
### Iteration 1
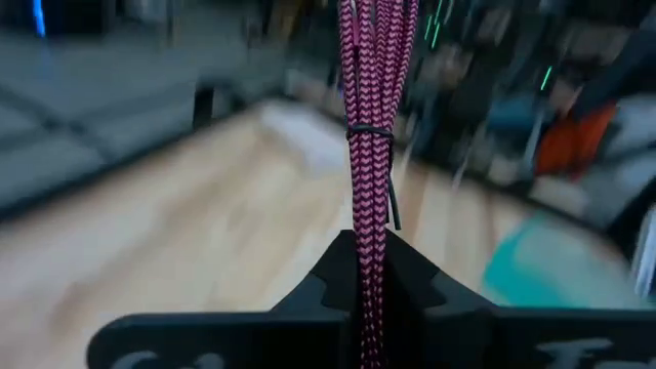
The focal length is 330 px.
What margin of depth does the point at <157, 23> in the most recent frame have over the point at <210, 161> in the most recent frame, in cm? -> 324.5 cm farther.

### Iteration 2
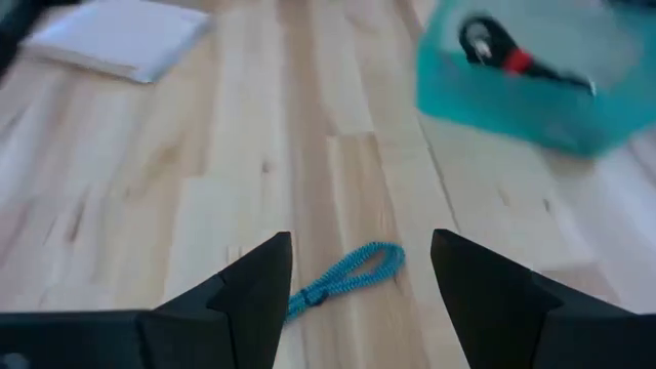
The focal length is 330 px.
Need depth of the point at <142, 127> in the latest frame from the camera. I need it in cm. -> It's about 32.5 cm away.
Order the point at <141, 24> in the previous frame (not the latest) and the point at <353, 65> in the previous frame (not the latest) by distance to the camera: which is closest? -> Pretty sure it's the point at <353, 65> in the previous frame (not the latest).
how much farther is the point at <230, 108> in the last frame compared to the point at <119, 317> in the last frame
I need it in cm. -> Depth difference is 29.9 cm.
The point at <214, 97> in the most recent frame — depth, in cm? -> Approximately 34.4 cm.
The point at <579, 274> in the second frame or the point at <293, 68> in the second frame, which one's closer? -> That's the point at <579, 274> in the second frame.
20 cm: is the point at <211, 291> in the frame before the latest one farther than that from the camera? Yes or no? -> Yes
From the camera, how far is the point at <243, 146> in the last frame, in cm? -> About 30.7 cm.
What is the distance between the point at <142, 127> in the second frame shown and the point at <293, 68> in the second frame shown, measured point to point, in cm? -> Looks like 16.6 cm.
